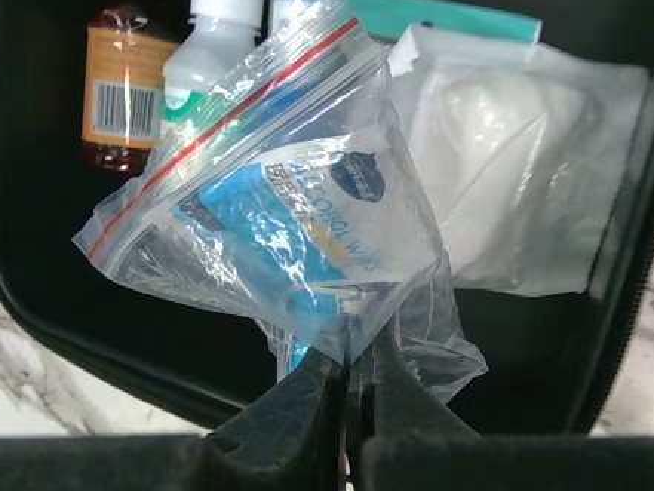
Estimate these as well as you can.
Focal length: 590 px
> In this picture, how far from the camera is the spot at pixel [512, 193], in m? Use a full sentence.
The camera sees the spot at pixel [512, 193] at a depth of 0.191 m.
> farther from camera: the spot at pixel [340, 270] or the spot at pixel [623, 54]? Use a full sentence.
Seen from the camera, of the spot at pixel [340, 270] and the spot at pixel [623, 54] the further one is the spot at pixel [623, 54].
> camera to the spot at pixel [325, 134] distance pls
Report lengths in m. Use a full sentence.
Looking through the camera, the spot at pixel [325, 134] is about 0.136 m away.
> What depth does the camera see the spot at pixel [493, 40] at, in m? Use a full sentence.
The camera is separated from the spot at pixel [493, 40] by 0.191 m.
